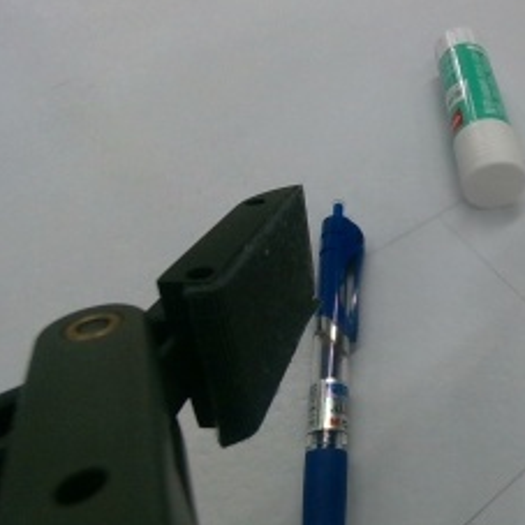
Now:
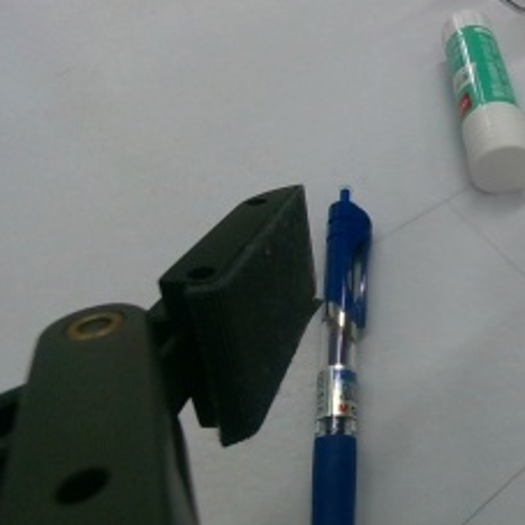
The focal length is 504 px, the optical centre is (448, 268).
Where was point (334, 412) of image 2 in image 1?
[325, 426]
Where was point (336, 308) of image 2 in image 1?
[328, 322]
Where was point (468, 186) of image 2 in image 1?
[460, 200]
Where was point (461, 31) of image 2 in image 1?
[454, 48]
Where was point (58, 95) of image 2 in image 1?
[55, 108]
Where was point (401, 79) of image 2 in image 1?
[394, 94]
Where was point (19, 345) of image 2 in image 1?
[13, 358]
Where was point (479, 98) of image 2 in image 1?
[471, 115]
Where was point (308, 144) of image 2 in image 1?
[303, 158]
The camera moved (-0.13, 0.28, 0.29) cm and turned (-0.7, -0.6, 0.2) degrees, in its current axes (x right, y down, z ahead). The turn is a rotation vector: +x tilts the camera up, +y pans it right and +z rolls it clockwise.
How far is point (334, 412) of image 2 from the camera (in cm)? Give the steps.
In image 1: (325, 426)
Lens distortion: small
Without the rotation = (325, 426) rotated by (0.7, 0.6, -0.2) degrees = (332, 419)
Disparity in y = 419 - 412 = 7 px, too small to triangulate
Depth ≈ 13.9 cm
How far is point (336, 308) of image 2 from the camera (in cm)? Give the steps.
In image 1: (328, 322)
Lens distortion: small
Without the rotation = (328, 322) rotated by (0.7, 0.6, -0.2) degrees = (334, 316)
Disparity in y = 316 - 308 = 8 px, too small to triangulate
Depth ≈ 16.0 cm
